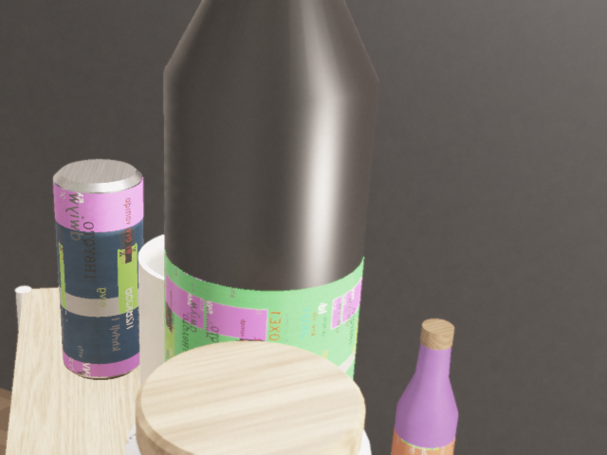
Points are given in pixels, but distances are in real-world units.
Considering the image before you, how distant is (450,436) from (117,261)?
445mm

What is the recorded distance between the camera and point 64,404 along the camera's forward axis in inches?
21.23

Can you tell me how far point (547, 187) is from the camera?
101.6 centimetres

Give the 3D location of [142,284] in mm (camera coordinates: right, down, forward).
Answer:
(-88, 32, 485)

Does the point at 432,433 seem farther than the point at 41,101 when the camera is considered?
No

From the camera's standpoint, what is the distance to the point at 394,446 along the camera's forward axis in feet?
2.87

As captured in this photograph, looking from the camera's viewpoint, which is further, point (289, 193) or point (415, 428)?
point (415, 428)

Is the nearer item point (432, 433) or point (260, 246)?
point (260, 246)

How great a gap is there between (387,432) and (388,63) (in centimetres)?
50.9

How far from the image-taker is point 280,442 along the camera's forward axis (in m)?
0.28

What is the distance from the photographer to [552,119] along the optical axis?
3.246ft

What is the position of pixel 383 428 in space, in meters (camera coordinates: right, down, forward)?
(0.111, 0.278, 1.220)

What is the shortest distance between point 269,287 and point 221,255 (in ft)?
0.08

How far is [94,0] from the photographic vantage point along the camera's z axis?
118.1 cm

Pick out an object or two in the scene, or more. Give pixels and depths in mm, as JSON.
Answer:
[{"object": "can", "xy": [99, 265], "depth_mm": 531}]

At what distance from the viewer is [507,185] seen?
40.74 inches

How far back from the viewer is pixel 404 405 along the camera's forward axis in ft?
2.79

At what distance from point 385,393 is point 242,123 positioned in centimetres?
92.3
